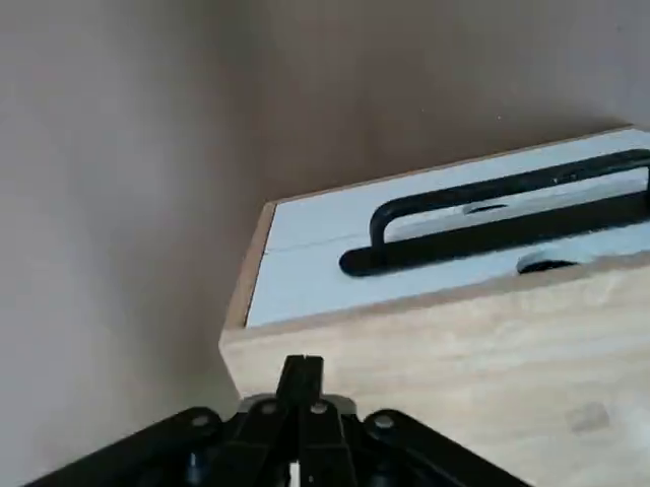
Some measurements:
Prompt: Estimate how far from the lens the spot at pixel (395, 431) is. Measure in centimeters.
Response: approx. 9.8 centimetres

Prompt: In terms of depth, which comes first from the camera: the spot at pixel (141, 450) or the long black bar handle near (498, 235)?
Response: the spot at pixel (141, 450)

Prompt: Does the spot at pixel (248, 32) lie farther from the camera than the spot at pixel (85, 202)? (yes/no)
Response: no

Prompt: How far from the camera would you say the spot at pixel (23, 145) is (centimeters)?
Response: approx. 34.7 centimetres

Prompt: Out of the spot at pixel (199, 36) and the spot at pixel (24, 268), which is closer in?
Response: the spot at pixel (199, 36)

